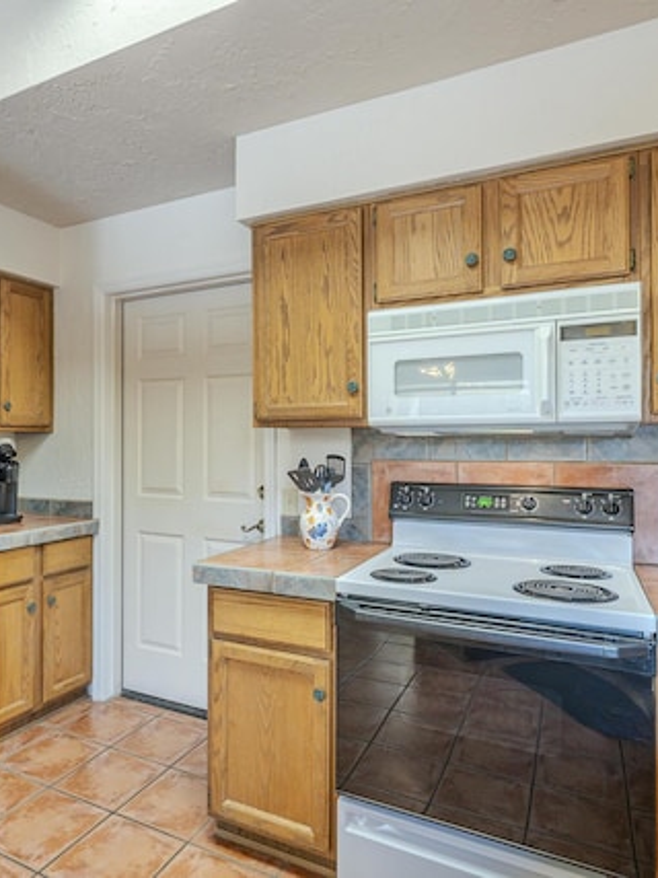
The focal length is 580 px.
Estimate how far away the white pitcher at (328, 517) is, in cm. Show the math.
Endpoints: (325, 492), (325, 550)
True size ≈ 20.6 cm
Size in pixels = 550 - 492 = 58 px
Depth = focal length * true size / size in pixels = 580 * 20.6 / 58 = 206.0 cm
